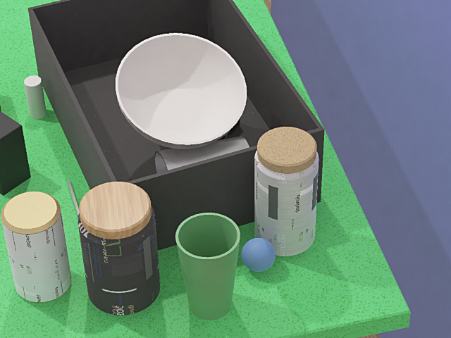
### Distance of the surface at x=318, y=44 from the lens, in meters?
2.55

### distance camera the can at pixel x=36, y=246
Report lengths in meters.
1.31

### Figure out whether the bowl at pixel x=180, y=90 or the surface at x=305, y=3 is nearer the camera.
bowl at pixel x=180, y=90

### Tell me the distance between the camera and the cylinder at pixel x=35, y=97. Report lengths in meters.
1.59

